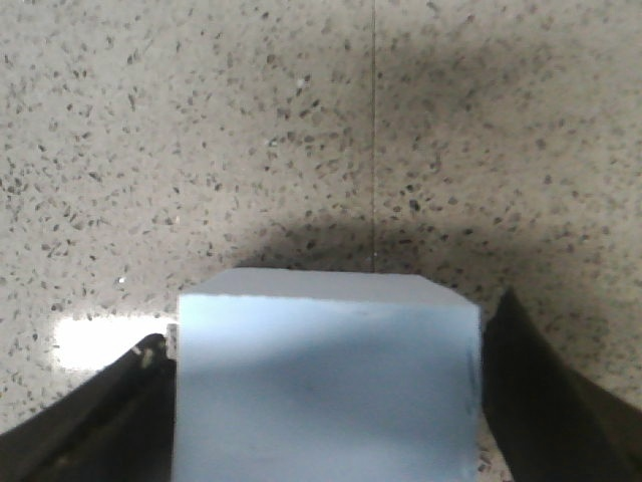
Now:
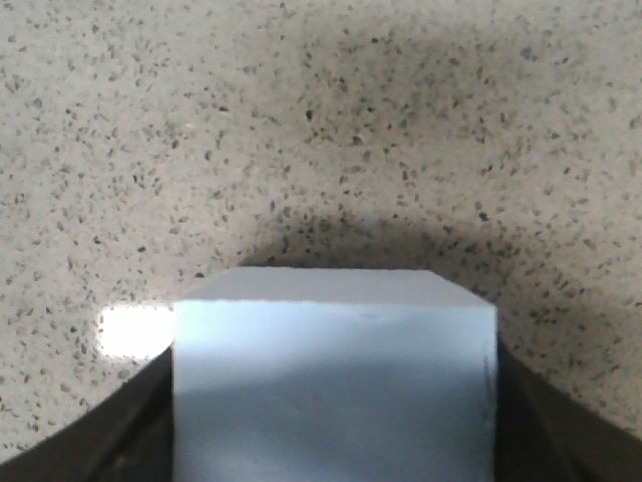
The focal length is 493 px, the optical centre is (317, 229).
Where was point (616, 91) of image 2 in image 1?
[110, 28]
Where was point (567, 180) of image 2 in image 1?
[67, 115]
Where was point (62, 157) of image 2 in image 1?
out of view
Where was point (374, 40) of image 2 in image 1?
out of view
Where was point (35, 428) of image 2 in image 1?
out of view
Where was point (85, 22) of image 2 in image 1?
out of view
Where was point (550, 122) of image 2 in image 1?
[48, 60]
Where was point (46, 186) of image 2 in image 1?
out of view
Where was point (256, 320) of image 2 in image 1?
moved
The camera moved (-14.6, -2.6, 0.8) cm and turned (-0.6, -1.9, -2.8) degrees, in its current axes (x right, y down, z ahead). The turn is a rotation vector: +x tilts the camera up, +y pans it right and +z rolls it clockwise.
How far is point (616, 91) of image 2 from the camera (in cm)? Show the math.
Same point in image 1: (110, 28)
Lens distortion: small
Without the rotation = (110, 28) rotated by (0.6, 1.9, 2.8) degrees = (138, 15)
Disparity in x = 138 - 616 = -478 px
Pixels from centre = 138 - 317 = -179 px
Depth = (focal length * move right - pixels from centre * move ahead) / disparity = (493 * (-14.6) - (-179) * 0.8) / (-478) = (-7197.8 - (-143.2)) / (-478) = -7054.6 / (-478) = 14.8 cm
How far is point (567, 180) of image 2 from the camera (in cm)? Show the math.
Same point in image 1: (67, 115)
Lens distortion: small
Without the rotation = (67, 115) rotated by (0.6, 1.9, 2.8) degrees = (92, 100)
Disparity in x = 92 - 567 = -475 px
Pixels from centre = 92 - 317 = -225 px
Depth = (focal length * move right - pixels from centre * move ahead) / disparity = (493 * (-14.6) - (-225) * 0.8) / (-475) = (-7197.8 - (-180)) / (-475) = -7017.8 / (-475) = 14.8 cm
